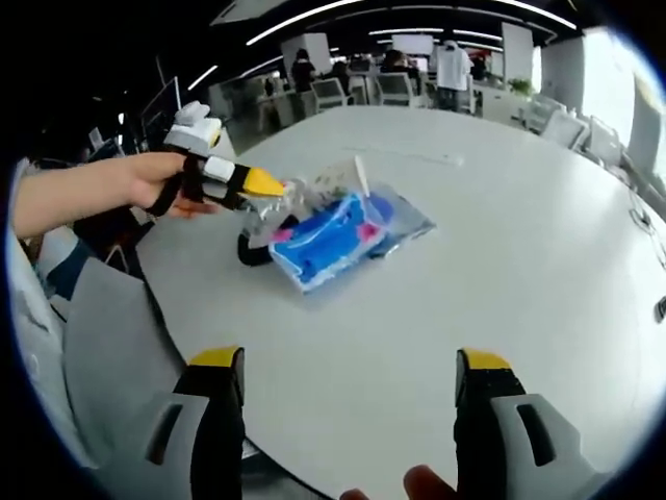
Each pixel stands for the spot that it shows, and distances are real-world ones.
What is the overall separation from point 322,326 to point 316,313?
1.8cm

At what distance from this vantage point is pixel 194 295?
11.19 inches

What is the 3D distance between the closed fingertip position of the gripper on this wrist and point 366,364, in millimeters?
82

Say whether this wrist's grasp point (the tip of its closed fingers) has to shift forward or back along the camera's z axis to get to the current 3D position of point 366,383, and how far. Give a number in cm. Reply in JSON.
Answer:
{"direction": "forward", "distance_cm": 5.1}

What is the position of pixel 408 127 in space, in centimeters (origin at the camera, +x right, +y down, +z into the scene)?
(20.7, -41.9, 62.1)

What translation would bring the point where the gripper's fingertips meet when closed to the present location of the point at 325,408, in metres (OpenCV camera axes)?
(-0.030, 0.088, 0.039)

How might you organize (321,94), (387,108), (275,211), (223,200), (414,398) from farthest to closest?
(321,94), (387,108), (275,211), (223,200), (414,398)

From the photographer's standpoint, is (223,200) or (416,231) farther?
(416,231)

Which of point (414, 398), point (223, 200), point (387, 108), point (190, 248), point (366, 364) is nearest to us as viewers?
point (414, 398)

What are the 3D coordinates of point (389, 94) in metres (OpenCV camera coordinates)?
(0.535, -1.954, 2.135)

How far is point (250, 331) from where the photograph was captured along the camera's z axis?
0.764 feet

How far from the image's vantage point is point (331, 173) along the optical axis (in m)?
0.31

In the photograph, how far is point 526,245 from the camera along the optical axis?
0.806 feet

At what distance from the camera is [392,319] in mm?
220

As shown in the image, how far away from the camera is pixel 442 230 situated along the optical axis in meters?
0.29

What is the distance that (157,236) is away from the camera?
44.7 centimetres

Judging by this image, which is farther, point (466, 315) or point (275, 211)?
point (275, 211)

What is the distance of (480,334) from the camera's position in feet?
0.61

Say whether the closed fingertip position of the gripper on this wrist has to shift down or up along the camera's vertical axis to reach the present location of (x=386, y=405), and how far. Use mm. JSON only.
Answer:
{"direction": "down", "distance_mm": 81}

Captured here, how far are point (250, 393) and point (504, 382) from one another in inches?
8.85

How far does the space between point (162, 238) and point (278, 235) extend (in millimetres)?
424

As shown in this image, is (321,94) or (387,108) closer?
(387,108)

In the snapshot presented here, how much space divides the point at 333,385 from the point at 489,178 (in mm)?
459

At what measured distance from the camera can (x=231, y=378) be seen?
0.232 ft

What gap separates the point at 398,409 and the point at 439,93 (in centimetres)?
321.9

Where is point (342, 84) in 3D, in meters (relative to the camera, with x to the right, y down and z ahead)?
(-0.042, -2.375, 2.420)

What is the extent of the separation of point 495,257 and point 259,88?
5.57 meters
